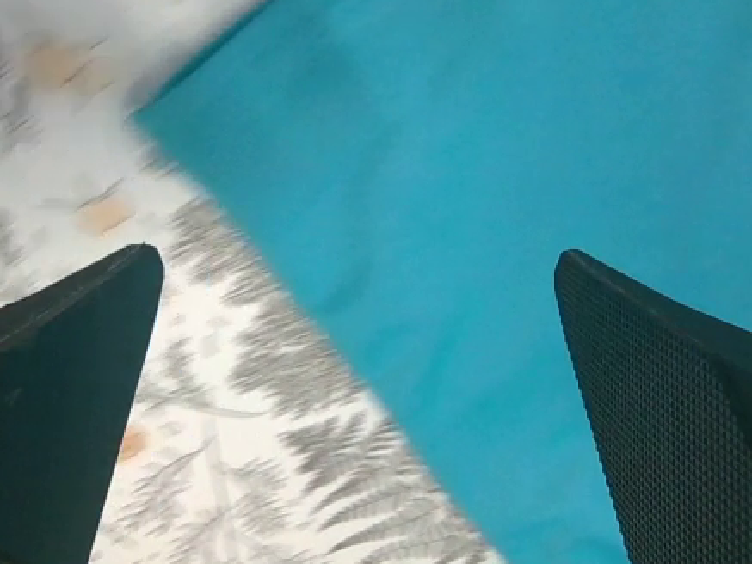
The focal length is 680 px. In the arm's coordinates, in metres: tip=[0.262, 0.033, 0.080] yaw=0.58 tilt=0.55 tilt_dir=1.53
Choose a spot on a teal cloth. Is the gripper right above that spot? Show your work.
Teal cloth: pixel (630, 43)
Spot straight below the gripper: (277, 150)
Error right in the picture ≈ 0.126 m
Error up in the picture ≈ 0.025 m
Picture right, in the arm's axes = (cos(yaw), sin(yaw)) = (cos(0.58), sin(0.58)) = (0.836, 0.548)
Picture up, in the arm's axes = (-sin(yaw), cos(yaw)) = (-0.548, 0.836)
Move = error right × picture right + error up × picture up = 0.126 × (0.836, 0.548) + 0.025 × (-0.548, 0.836) = (0.092, 0.090) m
New position = tip + move = (0.262, 0.033) + (0.092, 0.090) = (0.354, 0.123) m
Length of the move = √(0.092² + 0.090²) = 0.129 m
Lined up (within 0.02 m)? 0.129 ≥ 0.02, so no
